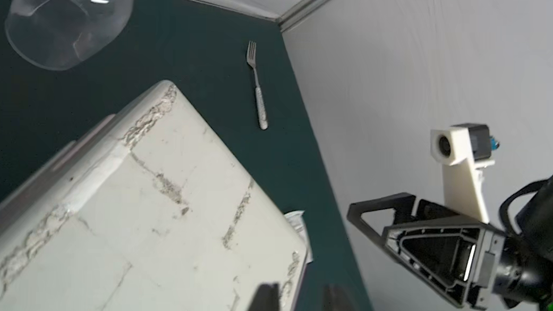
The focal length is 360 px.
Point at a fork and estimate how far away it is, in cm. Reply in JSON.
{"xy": [250, 54], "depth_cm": 72.2}
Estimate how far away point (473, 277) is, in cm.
29.2
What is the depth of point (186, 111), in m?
0.267
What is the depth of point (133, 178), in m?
0.219
